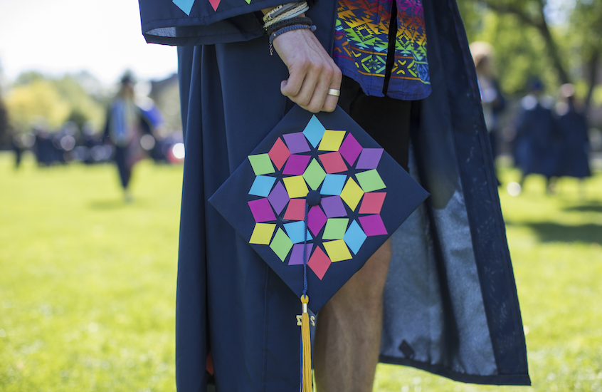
* **the black beaded bracelet near (288, 23) z-depth:** 93.0 centimeters.
* **approx. length of the black beaded bracelet near (288, 23):** 8.0 centimeters.
